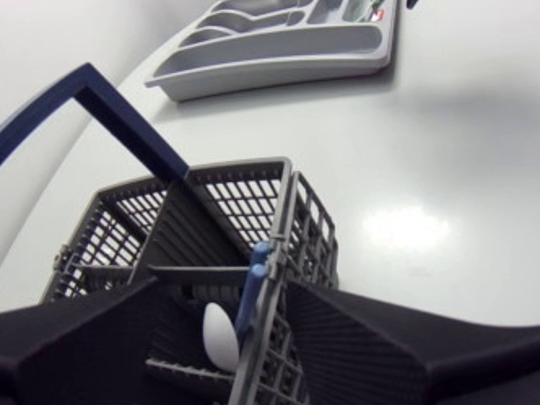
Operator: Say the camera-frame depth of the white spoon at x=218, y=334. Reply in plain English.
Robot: Around 5.0 inches.
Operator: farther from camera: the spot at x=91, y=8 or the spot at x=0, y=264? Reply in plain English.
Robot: The spot at x=91, y=8, it's more distant.
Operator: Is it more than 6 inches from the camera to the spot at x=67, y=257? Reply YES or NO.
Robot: YES
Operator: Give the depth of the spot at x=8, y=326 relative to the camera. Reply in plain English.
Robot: I'd say 1.9 inches.
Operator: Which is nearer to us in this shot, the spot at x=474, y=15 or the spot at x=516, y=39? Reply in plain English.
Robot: The spot at x=516, y=39 is closer to the camera.
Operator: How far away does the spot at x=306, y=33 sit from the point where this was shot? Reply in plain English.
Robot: Roughly 17.8 inches from the viewpoint.
